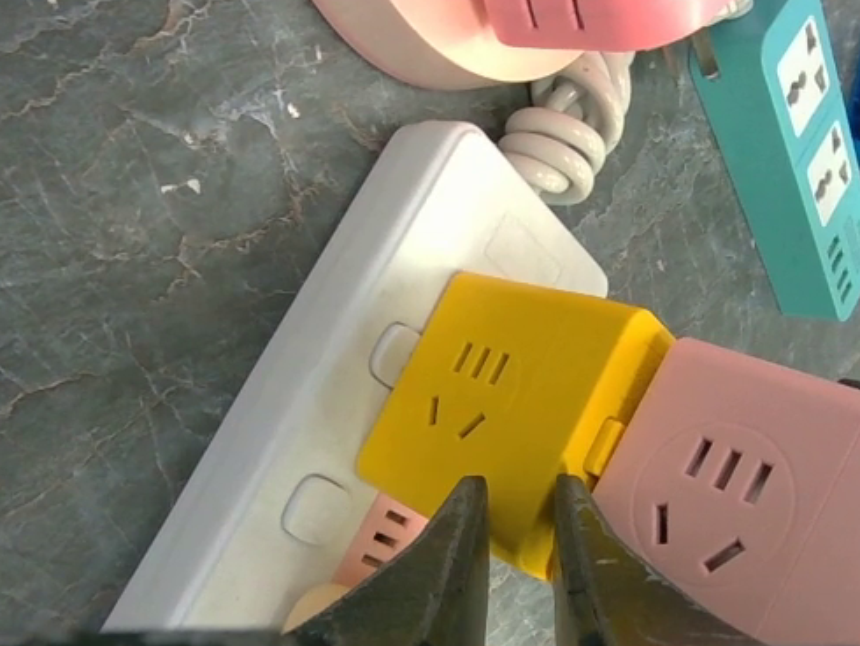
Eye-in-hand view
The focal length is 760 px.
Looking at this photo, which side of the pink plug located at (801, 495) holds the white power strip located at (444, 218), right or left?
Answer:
left
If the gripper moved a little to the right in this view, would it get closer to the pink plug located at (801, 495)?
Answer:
yes
